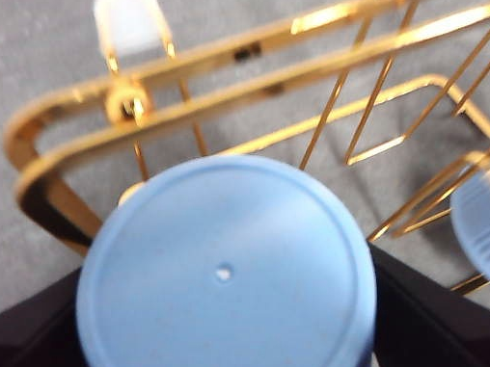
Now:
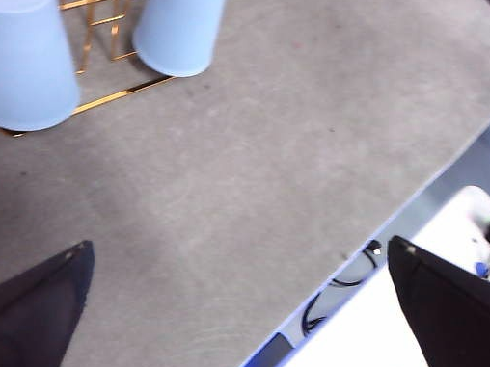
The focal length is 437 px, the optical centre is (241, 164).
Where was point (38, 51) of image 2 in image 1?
out of view
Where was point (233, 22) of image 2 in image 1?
out of view
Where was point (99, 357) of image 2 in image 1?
out of view
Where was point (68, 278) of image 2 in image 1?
on the gripper
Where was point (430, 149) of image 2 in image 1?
out of view
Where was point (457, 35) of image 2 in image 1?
out of view
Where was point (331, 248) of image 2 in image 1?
out of view
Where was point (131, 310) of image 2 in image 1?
out of view
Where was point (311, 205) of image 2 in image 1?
out of view
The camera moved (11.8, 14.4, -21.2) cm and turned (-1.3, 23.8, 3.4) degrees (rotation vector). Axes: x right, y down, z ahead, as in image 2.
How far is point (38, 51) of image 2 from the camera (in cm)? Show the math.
In image 1: out of view, so can't triangulate
Depth by eye: about 32.1 cm
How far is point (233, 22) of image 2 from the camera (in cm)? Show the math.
In image 1: out of view, so can't triangulate
Depth by eye: about 57.5 cm
